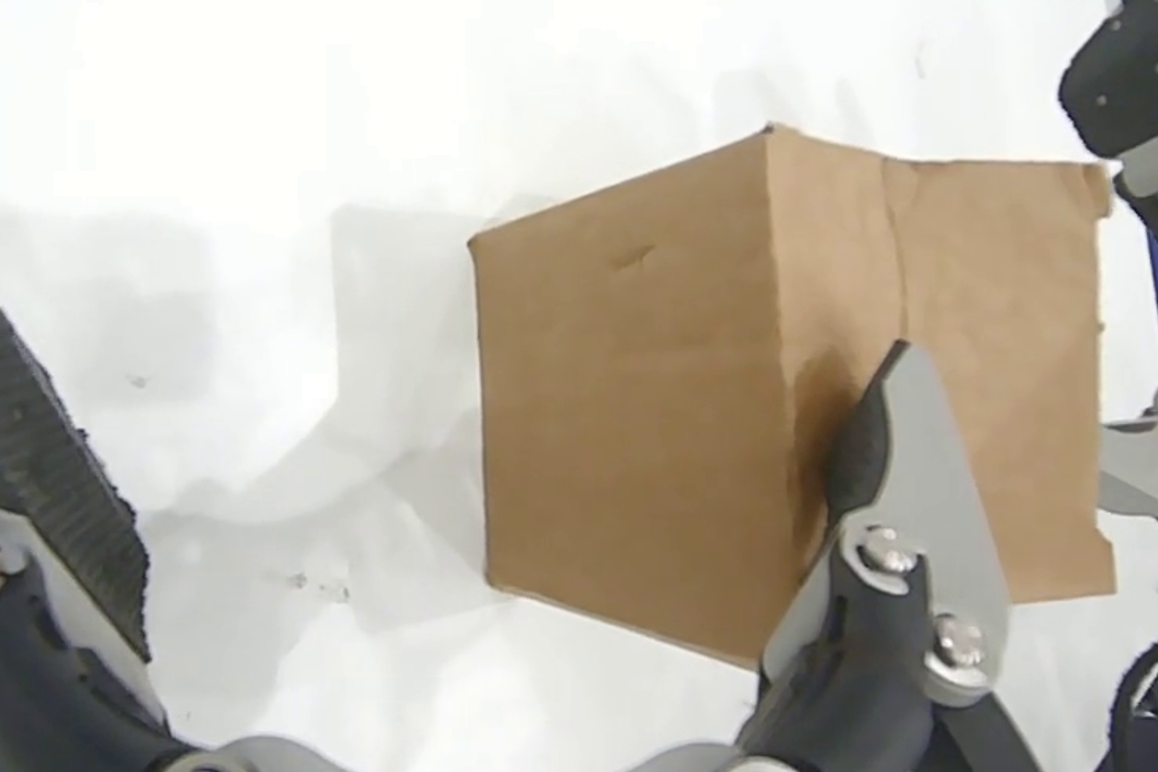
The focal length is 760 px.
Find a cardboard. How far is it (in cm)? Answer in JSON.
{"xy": [682, 334], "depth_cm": 12.4}
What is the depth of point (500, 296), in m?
0.168
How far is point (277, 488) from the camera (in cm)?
14.8
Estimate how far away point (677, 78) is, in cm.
22.6
